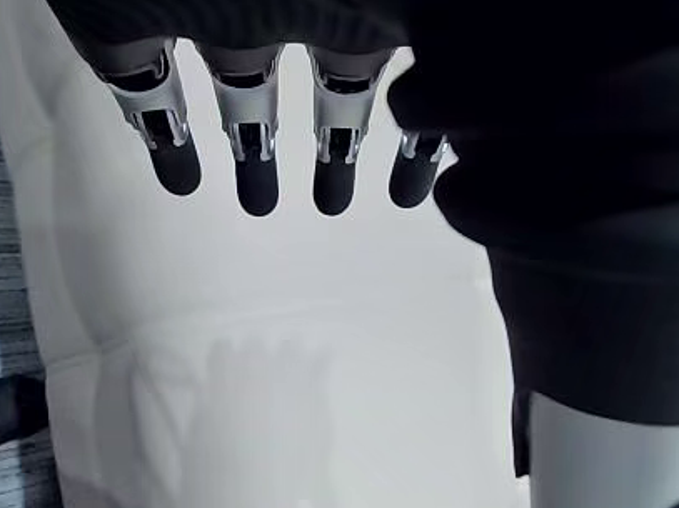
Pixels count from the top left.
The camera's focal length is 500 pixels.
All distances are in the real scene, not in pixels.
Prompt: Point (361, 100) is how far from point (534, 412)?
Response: About 0.097 metres apart.

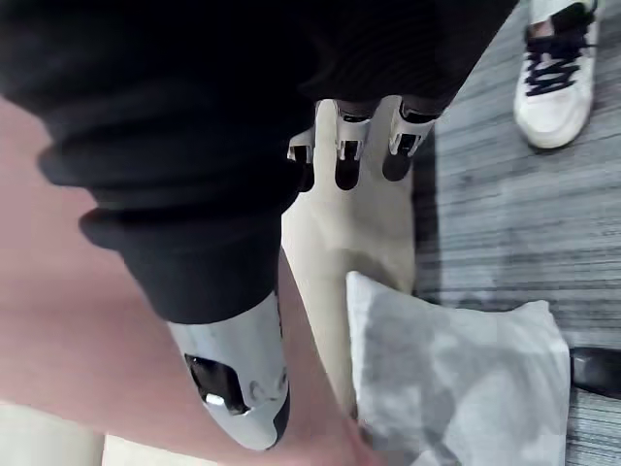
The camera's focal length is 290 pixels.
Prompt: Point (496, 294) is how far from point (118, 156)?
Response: About 0.600 metres apart.

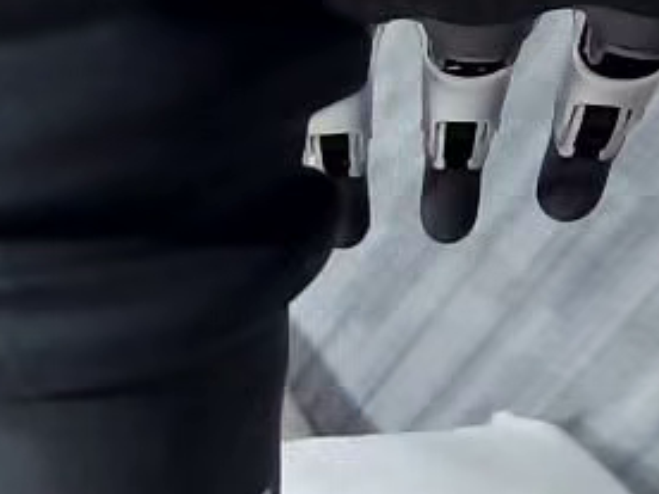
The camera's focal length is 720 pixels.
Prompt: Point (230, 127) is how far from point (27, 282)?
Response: About 0.017 metres apart.

